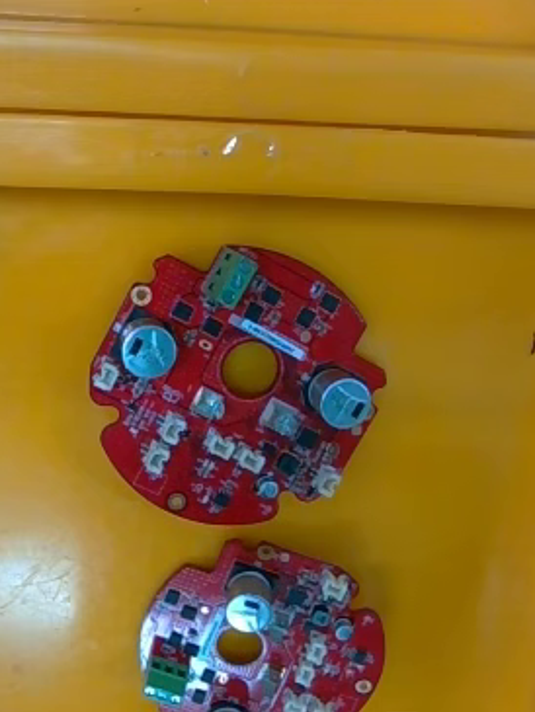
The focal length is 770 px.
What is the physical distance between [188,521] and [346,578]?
61mm

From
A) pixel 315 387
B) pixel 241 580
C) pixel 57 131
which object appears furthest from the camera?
pixel 241 580

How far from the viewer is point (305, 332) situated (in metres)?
0.248

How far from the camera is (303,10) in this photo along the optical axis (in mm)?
219

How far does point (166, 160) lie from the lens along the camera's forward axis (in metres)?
0.165

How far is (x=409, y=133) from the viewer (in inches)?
6.75

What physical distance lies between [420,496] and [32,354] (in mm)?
147

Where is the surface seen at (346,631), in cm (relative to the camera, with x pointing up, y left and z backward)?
(-10.1, -2.9, -28.4)

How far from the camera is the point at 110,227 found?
0.755ft

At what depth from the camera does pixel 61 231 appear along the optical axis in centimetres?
22.8

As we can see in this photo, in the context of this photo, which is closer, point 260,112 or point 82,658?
point 260,112

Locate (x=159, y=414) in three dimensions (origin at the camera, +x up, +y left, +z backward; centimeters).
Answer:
(-1.9, 3.5, -24.2)

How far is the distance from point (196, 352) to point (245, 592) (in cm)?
8.8

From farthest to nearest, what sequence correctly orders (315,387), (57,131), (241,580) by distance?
(241,580) > (315,387) > (57,131)

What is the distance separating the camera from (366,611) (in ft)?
0.931

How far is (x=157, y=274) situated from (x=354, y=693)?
0.178 metres

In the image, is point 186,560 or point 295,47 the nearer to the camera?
point 295,47

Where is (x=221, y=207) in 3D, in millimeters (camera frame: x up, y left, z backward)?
(45, 14, -234)

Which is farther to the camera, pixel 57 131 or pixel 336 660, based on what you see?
pixel 336 660

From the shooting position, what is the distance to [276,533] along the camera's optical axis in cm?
27.8

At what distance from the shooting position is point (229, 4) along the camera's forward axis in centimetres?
21.5

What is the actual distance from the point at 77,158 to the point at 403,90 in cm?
7.1

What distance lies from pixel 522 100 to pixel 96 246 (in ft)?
0.404
